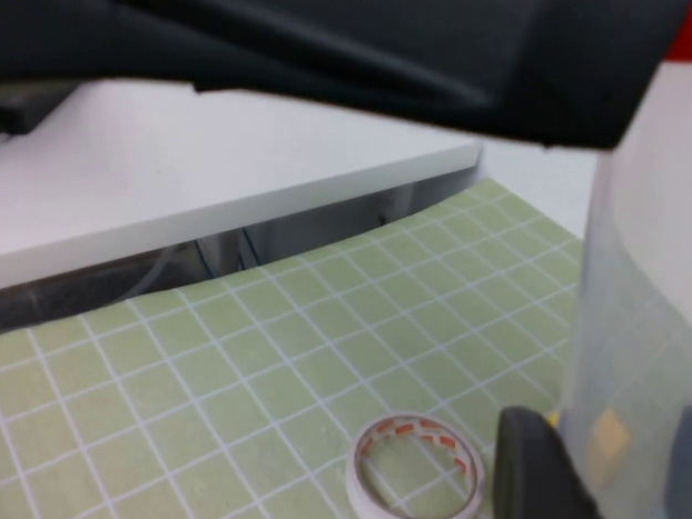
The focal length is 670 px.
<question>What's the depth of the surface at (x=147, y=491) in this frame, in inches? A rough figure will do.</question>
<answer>17 in.</answer>
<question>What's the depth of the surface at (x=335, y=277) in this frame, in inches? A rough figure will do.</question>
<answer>25 in.</answer>
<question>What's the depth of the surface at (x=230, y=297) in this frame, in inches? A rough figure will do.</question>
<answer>23 in.</answer>
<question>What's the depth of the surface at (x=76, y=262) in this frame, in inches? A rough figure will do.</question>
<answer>23 in.</answer>
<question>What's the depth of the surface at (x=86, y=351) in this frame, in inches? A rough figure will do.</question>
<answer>21 in.</answer>
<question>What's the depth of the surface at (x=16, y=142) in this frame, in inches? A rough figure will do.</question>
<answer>26 in.</answer>
